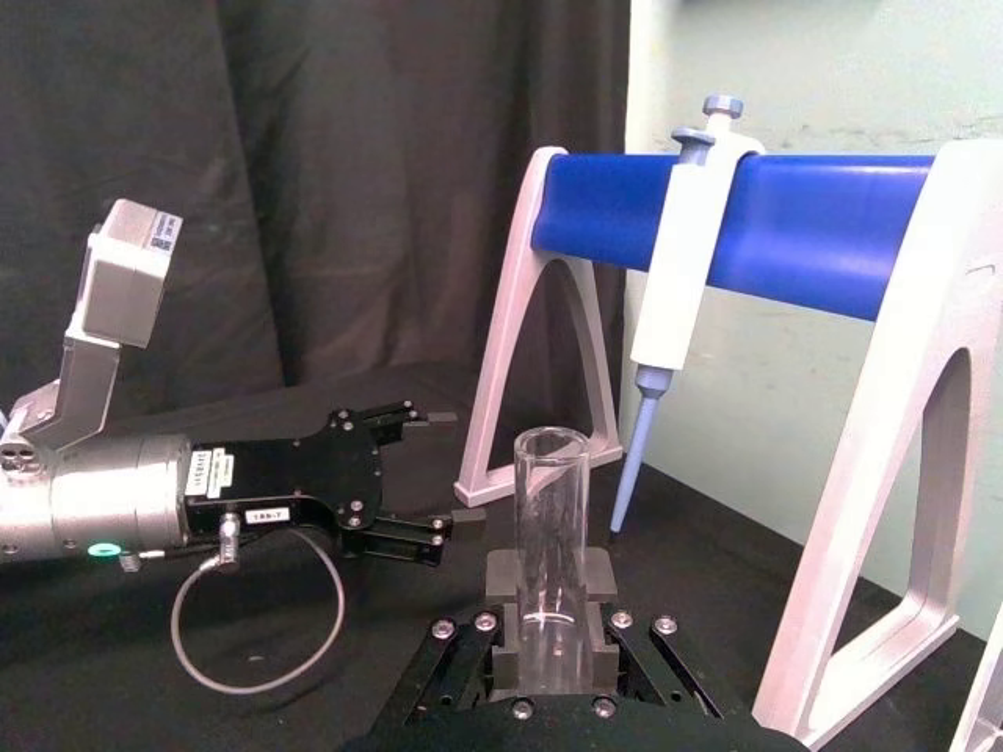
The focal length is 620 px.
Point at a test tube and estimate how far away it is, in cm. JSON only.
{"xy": [552, 519], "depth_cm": 14.0}
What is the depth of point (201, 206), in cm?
63.7
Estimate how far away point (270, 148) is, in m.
0.666
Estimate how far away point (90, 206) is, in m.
0.591
